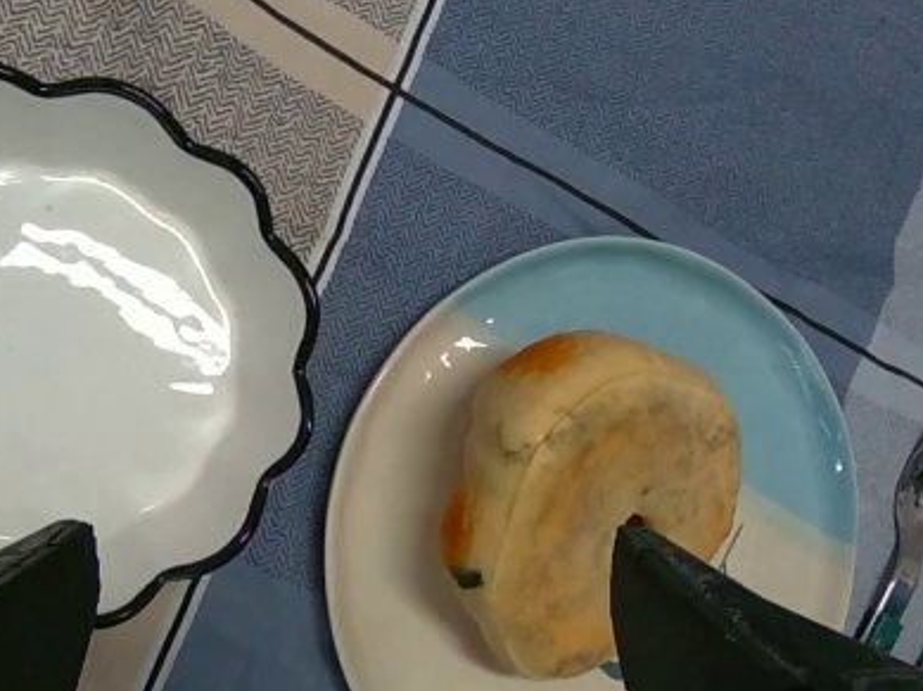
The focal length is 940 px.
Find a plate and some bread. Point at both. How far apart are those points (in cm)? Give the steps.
Plate: at (24, 307), depth ≈ 26.0 cm
Bread: at (599, 430), depth ≈ 25.8 cm
Gap across the image ≈ 16.4 cm
Depth gap = 26.0 − 25.8 = 0.2 cm
Total distance = √(gap across the image² + depth gap²) = √(16.4² + 0.2²) = 16.4 cm
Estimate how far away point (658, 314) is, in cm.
32.8
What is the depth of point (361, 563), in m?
0.30
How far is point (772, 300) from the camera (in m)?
0.35
